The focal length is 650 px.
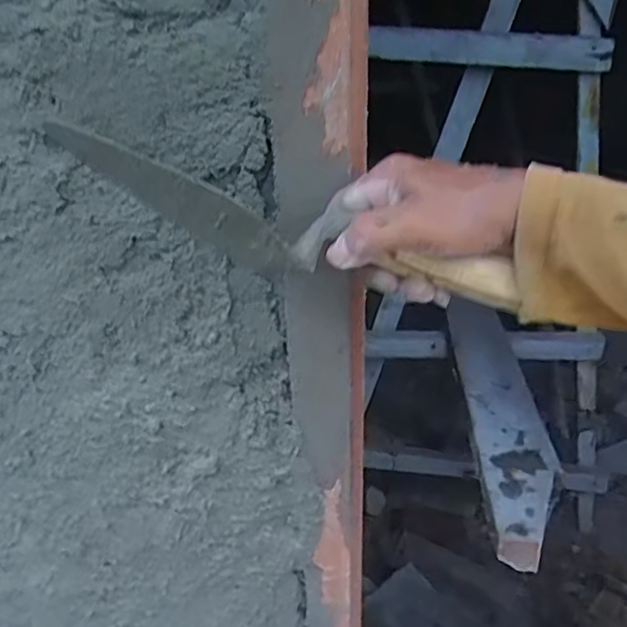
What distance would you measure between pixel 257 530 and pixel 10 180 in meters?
0.364

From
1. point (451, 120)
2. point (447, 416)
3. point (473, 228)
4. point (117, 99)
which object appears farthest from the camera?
point (447, 416)

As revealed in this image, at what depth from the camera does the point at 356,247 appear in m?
0.363

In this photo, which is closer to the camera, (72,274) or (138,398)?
(72,274)

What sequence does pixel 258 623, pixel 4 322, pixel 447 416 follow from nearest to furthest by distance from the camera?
pixel 4 322, pixel 258 623, pixel 447 416

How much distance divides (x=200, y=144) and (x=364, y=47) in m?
0.118

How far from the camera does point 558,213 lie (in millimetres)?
348

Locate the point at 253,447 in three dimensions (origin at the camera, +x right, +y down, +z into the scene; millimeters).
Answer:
(-50, 112, 541)

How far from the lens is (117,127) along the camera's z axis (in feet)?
1.328

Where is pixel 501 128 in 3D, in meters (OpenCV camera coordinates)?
(0.397, -0.390, 1.369)

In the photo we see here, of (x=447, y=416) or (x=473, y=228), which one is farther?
(x=447, y=416)

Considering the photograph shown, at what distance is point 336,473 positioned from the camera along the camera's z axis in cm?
55.2

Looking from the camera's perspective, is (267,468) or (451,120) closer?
(267,468)

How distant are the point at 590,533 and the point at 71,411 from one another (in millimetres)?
1609

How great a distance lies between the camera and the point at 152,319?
48.3cm

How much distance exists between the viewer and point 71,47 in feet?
1.250

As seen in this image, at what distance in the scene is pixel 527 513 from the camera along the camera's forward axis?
2.771 feet

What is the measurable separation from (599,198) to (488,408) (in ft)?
2.622

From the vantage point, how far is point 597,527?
1.760 metres

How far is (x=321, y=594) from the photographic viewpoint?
646mm

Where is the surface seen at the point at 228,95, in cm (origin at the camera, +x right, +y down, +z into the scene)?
(-5.1, -13.0, 38.8)

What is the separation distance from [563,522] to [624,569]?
0.182 metres

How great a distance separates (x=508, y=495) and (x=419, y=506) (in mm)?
949
